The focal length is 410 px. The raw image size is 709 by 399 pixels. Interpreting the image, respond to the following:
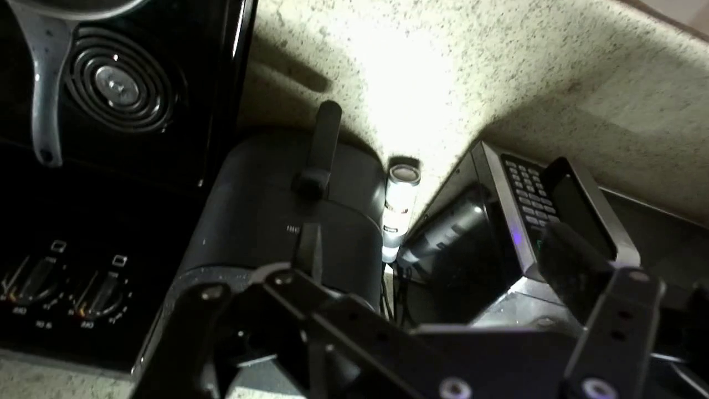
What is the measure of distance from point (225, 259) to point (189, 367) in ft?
1.179

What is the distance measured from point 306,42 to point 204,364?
21.07 inches

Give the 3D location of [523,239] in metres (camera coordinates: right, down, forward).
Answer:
(0.189, 0.045, 0.462)

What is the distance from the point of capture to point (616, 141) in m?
0.642

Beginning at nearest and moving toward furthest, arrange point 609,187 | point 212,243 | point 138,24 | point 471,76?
point 212,243, point 138,24, point 471,76, point 609,187

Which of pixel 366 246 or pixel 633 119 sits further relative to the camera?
pixel 633 119

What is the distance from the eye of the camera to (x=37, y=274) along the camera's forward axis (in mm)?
471

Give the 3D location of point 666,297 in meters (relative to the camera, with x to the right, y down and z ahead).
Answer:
(0.088, 0.028, 0.116)

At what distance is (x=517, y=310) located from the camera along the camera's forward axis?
460mm

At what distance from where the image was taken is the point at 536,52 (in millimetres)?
553

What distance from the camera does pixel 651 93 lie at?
58.7 cm

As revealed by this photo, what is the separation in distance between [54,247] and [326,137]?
0.359 meters

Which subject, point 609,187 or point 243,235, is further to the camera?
point 609,187

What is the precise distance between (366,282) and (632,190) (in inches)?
20.96

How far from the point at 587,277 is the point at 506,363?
0.060 metres

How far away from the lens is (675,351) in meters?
0.115

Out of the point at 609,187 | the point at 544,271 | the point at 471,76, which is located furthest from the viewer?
the point at 609,187

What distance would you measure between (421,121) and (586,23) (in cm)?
24.6

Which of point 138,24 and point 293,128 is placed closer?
point 138,24

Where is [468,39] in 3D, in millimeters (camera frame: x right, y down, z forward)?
(149, -216, 545)

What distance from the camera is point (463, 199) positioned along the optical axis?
2.061 feet

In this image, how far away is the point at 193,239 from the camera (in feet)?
1.547

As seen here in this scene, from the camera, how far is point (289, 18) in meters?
0.536
